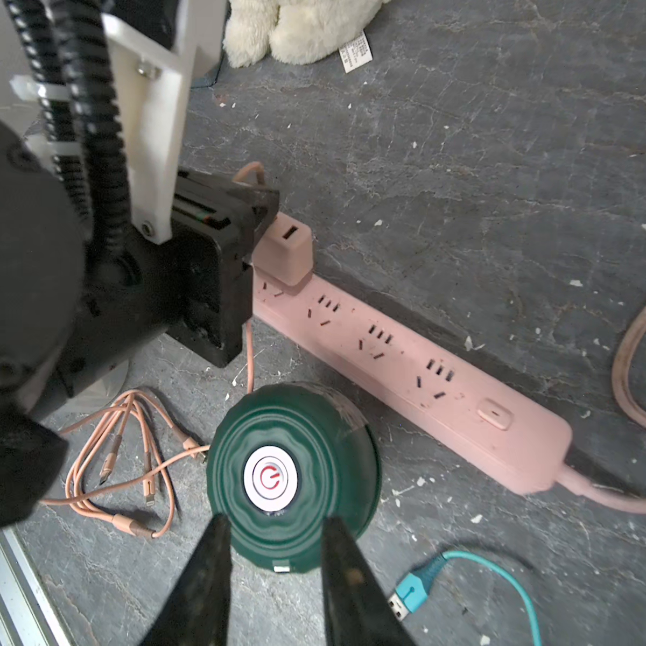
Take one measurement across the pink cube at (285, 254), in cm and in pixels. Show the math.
Physical size: about 3.9 cm
Edges: (273, 277), (303, 223)
Size in pixels = sqrt((303 - 273)^2 + (277 - 223)^2) = 62 px
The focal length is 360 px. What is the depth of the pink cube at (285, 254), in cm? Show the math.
Distance = focal length * physical size / size in pixels = 360 * 3.9 / 62 = 22.6 cm
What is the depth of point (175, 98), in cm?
12.3
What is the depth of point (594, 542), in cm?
20.8
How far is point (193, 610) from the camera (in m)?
0.063
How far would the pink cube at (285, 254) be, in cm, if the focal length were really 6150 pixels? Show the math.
Distance = focal length * physical size / size in pixels = 6150 * 3.9 / 62 = 386.9 cm
